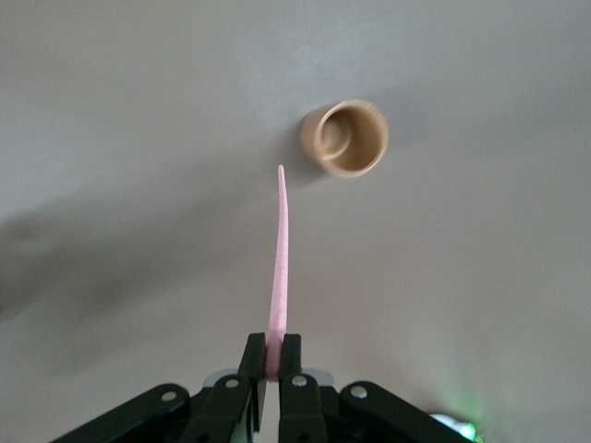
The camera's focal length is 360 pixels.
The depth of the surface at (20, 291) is 20.7 inches.
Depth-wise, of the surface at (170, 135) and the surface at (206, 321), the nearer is the surface at (170, 135).
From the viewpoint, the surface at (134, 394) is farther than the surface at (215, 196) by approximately 3.2 inches.
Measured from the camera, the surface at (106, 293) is 21.3 inches away.
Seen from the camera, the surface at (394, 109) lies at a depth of 19.9 inches.
